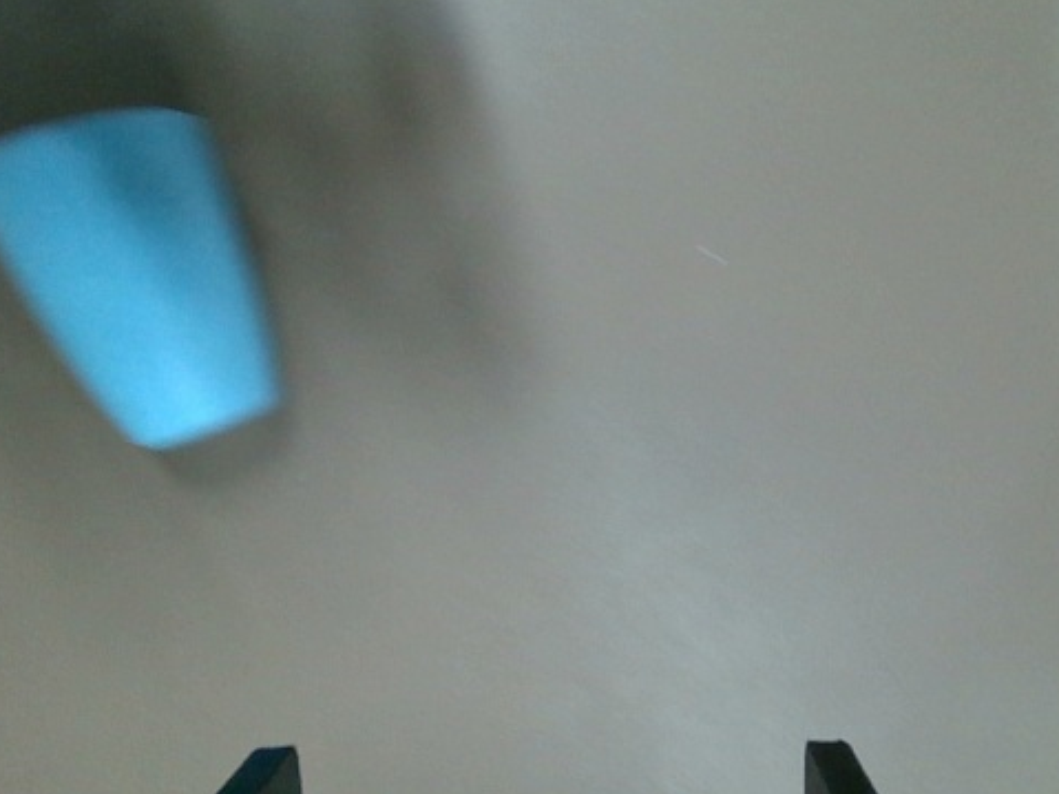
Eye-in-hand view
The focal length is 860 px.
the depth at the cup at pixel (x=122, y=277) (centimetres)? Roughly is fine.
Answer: around 28 centimetres
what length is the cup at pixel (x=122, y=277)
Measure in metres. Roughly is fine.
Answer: around 0.11 metres
